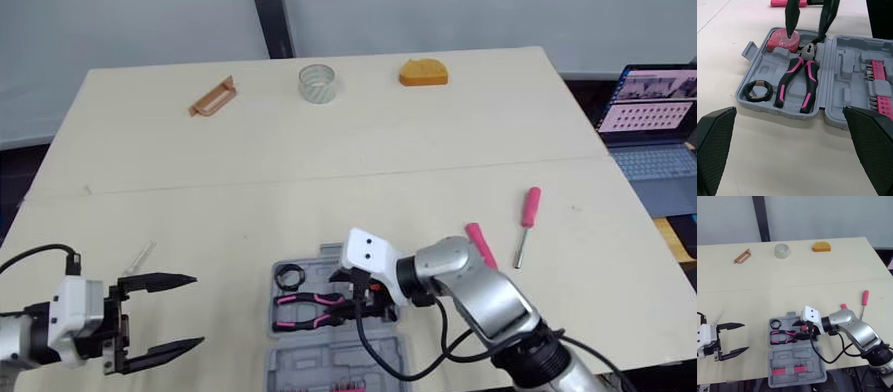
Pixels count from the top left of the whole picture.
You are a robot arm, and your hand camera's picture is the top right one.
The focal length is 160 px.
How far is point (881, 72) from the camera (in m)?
0.246
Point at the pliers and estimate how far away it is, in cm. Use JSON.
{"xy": [811, 83], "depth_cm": 24.1}
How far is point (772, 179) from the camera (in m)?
0.182
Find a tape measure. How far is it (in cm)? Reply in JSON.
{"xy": [782, 39], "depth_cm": 30.8}
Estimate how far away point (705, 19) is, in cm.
43.7
